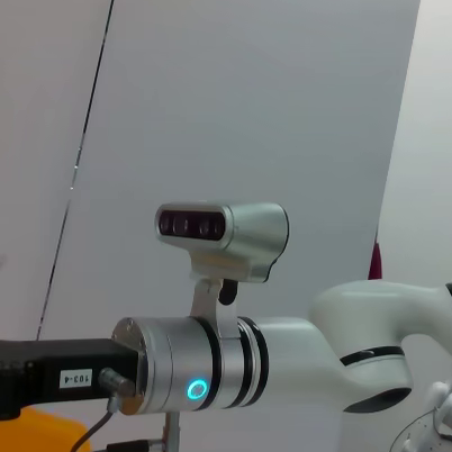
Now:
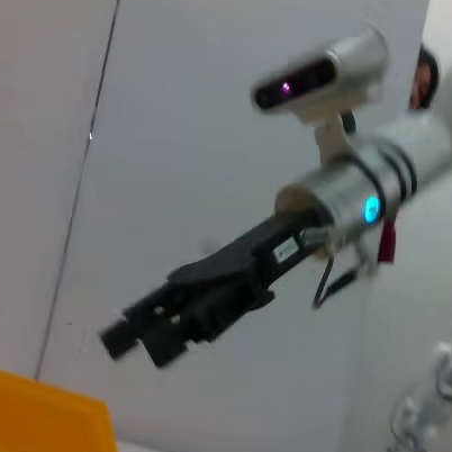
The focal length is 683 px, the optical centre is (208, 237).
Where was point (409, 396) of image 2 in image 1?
[406, 438]
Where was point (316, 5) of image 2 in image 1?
[304, 36]
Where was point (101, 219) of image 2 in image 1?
[90, 248]
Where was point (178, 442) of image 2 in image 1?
out of view
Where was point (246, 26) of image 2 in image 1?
[236, 57]
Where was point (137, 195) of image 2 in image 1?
[126, 223]
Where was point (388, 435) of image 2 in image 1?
out of view
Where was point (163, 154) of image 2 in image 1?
[153, 182]
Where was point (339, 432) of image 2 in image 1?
out of view
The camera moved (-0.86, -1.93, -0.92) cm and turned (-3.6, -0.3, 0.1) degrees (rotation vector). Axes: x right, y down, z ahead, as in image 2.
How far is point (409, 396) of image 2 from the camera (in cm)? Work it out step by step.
Same point in image 1: (406, 438)
Lens distortion: small
Corrected for the turn = (406, 438) rotated by (3.6, 0.3, -0.1) degrees = (407, 392)
Shift in y = 392 − 396 = -4 px, too small to triangulate
Depth by eye ≈ 205.2 cm
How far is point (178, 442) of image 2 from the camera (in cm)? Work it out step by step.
Same point in image 1: out of view, so can't triangulate
Depth by eye ≈ 86.4 cm
